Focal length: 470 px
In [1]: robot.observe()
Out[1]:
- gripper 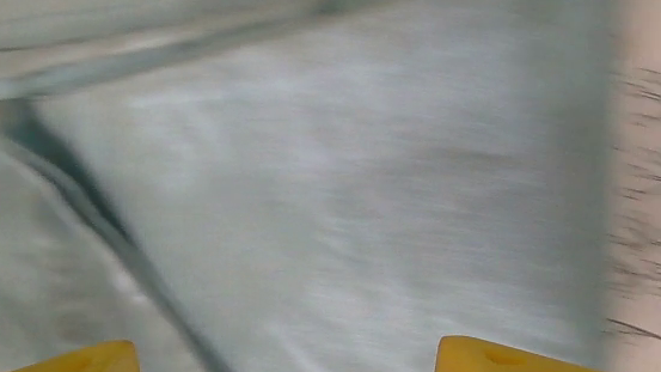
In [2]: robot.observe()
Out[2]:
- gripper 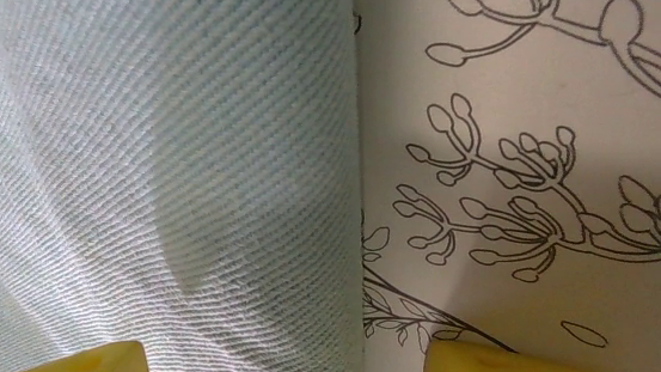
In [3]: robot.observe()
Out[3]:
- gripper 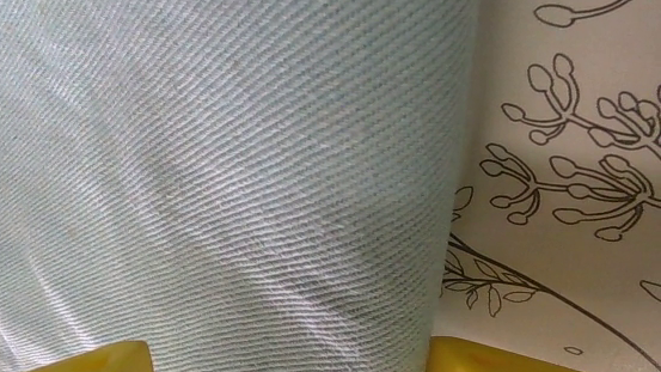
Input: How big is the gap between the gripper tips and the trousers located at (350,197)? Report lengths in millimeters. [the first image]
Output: 105 millimeters
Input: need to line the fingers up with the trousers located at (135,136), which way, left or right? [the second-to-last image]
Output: Left
